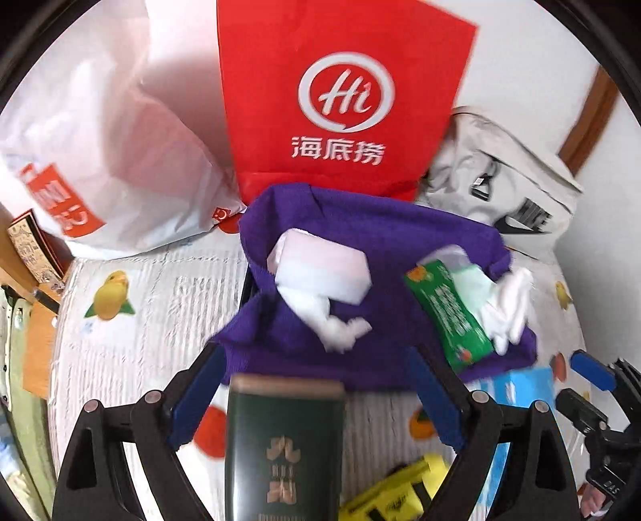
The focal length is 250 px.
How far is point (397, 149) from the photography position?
228mm

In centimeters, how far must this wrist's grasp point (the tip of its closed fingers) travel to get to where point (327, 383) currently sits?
4.4

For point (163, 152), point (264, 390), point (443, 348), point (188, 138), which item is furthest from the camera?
point (443, 348)

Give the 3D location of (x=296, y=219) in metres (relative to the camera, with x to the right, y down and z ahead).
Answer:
(-0.023, -0.069, 0.281)

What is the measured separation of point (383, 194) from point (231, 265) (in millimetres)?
200

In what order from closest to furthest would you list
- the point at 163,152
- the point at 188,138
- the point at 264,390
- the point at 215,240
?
1. the point at 264,390
2. the point at 163,152
3. the point at 188,138
4. the point at 215,240

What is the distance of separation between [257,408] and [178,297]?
15.7 centimetres

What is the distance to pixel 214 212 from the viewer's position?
10.86 inches

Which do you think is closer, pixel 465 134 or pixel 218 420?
pixel 218 420

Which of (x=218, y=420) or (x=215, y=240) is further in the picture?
(x=215, y=240)

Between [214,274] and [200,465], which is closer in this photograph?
[200,465]

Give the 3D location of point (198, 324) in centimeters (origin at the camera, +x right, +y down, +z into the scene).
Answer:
(-11.8, 4.5, 22.4)

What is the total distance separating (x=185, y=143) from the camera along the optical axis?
7.57 inches

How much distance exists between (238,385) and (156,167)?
0.194m

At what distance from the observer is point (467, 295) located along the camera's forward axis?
9.55 inches

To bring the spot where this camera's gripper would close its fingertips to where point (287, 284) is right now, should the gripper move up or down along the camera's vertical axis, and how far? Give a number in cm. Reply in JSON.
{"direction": "up", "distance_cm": 2.9}

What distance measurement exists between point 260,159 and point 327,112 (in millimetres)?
92

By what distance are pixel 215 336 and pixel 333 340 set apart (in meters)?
0.100

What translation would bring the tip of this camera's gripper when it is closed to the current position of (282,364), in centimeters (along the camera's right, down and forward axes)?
(-2.6, 3.2, 5.2)

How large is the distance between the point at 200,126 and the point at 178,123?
0.349 ft

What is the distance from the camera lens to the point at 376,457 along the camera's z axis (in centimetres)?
18.0

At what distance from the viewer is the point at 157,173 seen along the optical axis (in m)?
0.173

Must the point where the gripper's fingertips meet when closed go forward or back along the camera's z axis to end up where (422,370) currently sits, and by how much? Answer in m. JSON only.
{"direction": "back", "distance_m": 0.038}

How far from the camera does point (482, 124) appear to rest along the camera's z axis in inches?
8.77

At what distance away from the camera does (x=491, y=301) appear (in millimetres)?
225

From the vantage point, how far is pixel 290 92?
173mm

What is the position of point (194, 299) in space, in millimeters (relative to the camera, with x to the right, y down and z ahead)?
(-128, 22, 235)
